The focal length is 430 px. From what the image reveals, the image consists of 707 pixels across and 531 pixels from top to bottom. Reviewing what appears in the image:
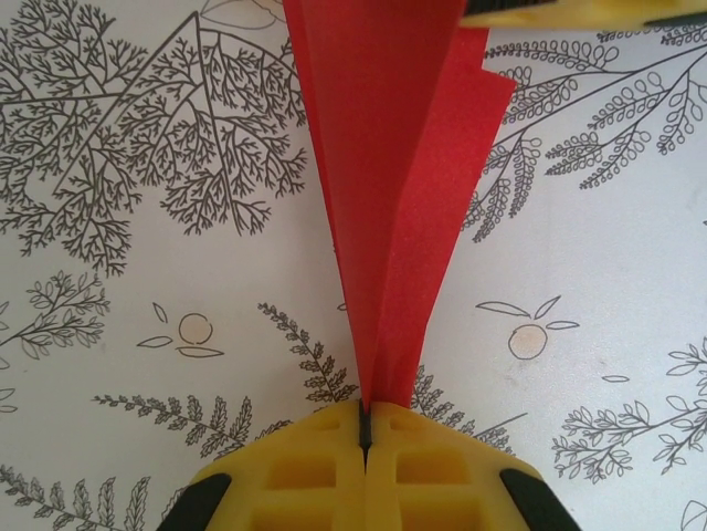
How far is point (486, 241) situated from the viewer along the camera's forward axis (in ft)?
0.31

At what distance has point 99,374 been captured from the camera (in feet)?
0.32

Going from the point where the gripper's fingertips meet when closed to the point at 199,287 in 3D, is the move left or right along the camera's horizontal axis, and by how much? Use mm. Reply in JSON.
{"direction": "left", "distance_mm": 37}

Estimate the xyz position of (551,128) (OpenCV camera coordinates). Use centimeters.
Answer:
(4.2, -2.9, 9.2)

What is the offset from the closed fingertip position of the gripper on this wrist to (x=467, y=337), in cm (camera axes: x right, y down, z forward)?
(2.3, -1.9, 0.1)

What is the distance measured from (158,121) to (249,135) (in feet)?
0.07

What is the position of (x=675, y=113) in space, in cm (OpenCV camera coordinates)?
(6.8, -3.3, 9.1)

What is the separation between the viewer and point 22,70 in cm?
9.2

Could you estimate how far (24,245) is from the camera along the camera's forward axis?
0.10 m

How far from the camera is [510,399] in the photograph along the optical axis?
9.5 cm

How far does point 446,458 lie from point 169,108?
8.8 cm

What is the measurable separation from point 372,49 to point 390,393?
7.3cm

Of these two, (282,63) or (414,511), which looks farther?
(282,63)

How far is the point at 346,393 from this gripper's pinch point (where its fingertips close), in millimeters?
8

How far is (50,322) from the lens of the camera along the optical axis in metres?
0.10

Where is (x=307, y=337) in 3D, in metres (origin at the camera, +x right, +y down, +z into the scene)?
(-0.011, 0.016, 0.095)

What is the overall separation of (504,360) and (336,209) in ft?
0.16

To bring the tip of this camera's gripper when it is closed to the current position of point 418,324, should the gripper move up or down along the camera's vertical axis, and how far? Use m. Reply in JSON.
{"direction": "up", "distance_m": 0.022}

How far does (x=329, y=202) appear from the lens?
0.09m

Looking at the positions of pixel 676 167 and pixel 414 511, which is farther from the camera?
pixel 676 167

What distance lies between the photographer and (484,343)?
0.10 metres

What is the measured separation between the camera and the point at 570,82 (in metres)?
0.09

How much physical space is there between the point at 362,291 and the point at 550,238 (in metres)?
0.04

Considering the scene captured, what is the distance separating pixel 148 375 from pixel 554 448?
0.09m
